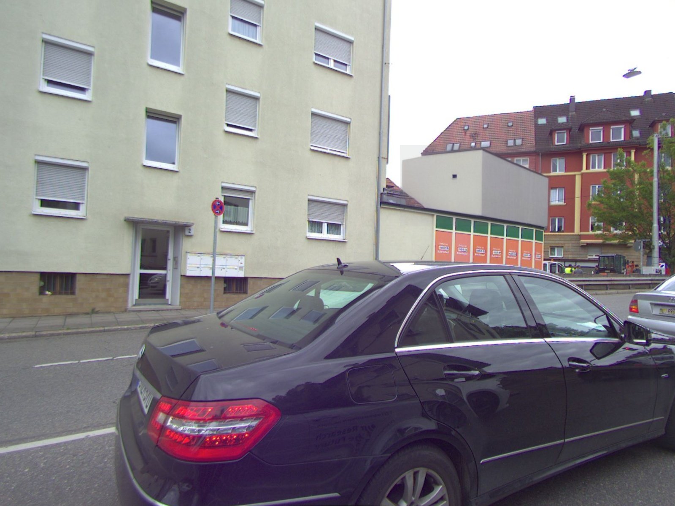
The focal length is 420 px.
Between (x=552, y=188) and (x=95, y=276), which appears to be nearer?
(x=95, y=276)

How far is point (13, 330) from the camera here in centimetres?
817

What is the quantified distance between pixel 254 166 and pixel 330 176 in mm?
2831

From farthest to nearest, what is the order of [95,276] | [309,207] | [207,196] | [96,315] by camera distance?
1. [309,207]
2. [207,196]
3. [95,276]
4. [96,315]

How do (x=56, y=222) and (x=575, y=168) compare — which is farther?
(x=575, y=168)

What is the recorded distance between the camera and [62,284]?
10554 millimetres

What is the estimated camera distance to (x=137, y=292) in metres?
12.7

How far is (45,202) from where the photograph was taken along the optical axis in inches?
412

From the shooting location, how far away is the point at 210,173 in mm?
12397

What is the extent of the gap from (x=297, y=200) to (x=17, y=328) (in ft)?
26.8

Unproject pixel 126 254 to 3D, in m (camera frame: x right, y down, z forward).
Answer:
(-5.64, 0.03, 11.18)

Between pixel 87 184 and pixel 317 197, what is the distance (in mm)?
6837

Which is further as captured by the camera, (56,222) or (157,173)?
(157,173)

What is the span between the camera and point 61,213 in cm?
1040

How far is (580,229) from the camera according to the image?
45429 mm

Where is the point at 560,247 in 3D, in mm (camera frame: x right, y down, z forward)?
(25358, -636, 47112)

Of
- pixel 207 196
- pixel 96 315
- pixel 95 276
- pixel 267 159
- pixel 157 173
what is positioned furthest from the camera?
pixel 267 159

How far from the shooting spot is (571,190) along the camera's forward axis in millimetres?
46764

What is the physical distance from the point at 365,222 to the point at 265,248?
406 centimetres

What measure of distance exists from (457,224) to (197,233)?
11.1 meters

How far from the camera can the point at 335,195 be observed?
580 inches

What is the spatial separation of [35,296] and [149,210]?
332cm

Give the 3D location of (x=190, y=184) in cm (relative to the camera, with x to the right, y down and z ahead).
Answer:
(-425, -192, 1208)
